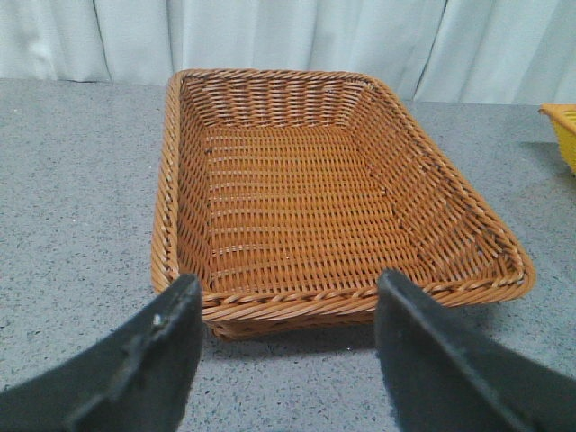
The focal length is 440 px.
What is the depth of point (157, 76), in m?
0.585
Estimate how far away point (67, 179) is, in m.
0.414
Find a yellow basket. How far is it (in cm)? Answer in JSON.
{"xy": [562, 114], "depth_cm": 51.4}
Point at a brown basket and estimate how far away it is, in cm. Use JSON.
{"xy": [304, 184], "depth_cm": 43.0}
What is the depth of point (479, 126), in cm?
61.7
